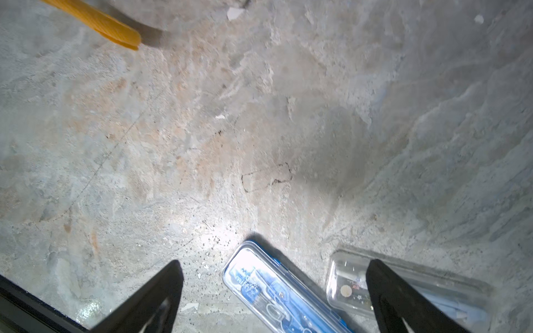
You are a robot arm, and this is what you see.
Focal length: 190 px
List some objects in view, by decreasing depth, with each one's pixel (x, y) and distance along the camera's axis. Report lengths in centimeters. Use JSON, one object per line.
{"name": "yellow handle tool", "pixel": [119, 33], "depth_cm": 19.4}
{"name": "blue plastic case", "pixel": [272, 292], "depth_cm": 18.9}
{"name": "clear plastic case", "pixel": [467, 303], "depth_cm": 17.9}

